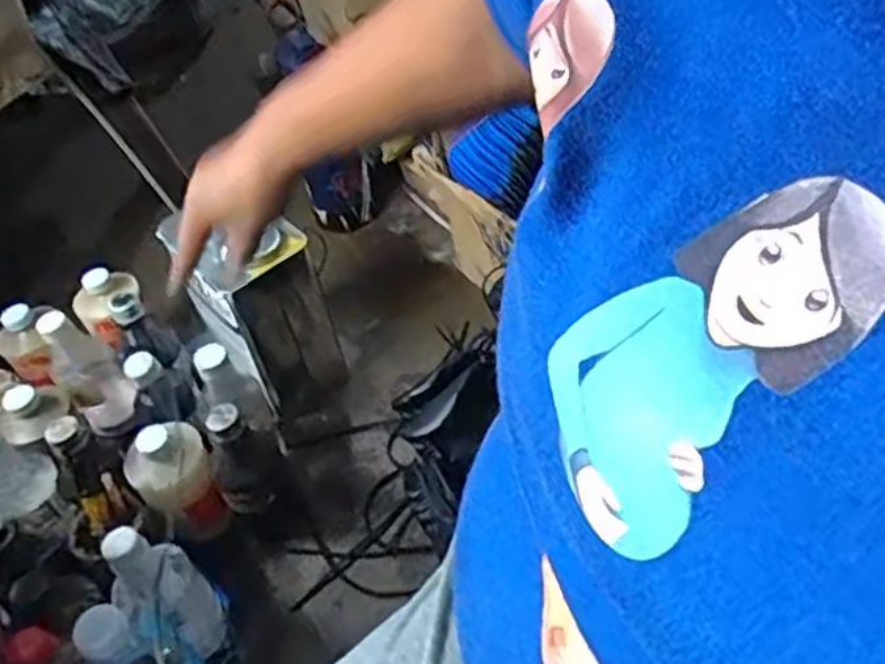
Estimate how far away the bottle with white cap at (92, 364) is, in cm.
91.1
